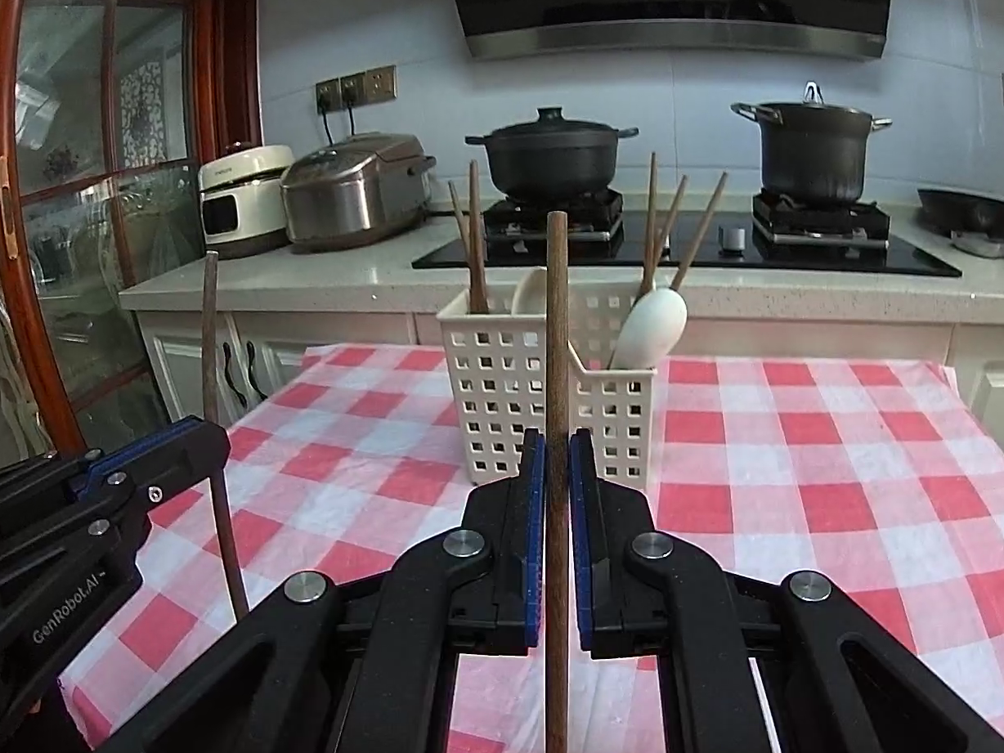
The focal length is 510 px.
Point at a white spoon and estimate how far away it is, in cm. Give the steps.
Position in the image: (657, 319)
Edges: (632, 369), (672, 290)
Size in pixels = √((672 - 632)² + (369 - 290)²) = 89 px
Real size ≈ 5.7 cm
Distance from the camera = focal length · real size / size in pixels = 510 · 5.7 / 89 = 32.7 cm
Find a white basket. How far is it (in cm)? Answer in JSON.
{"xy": [494, 352], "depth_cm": 34.3}
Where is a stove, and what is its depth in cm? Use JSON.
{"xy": [776, 234], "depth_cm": 72.8}
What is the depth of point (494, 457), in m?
0.377
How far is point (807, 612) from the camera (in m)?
0.061
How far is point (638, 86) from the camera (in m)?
1.033
